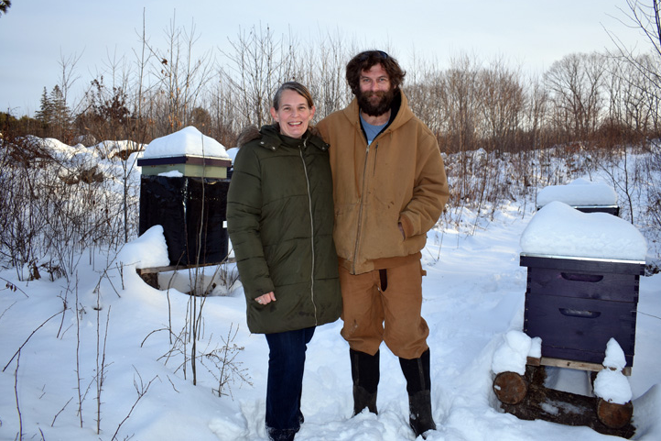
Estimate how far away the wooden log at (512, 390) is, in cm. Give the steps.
Edge pixels: (493, 387), (527, 387)
Actual size ≈ 23.2 cm
Size in pixels = 527 - 493 = 34 px
Focal length ≈ 400 px
Distance from the camera = focal length · actual size / size in pixels = 400 · 23.2 / 34 = 272.9 cm
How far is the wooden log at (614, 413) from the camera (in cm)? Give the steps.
Edge pixels: (596, 412), (632, 412)
Actual size ≈ 22.5 cm
Size in pixels = 632 - 596 = 36 px
Distance from the camera = focal length · actual size / size in pixels = 400 · 22.5 / 36 = 250.0 cm
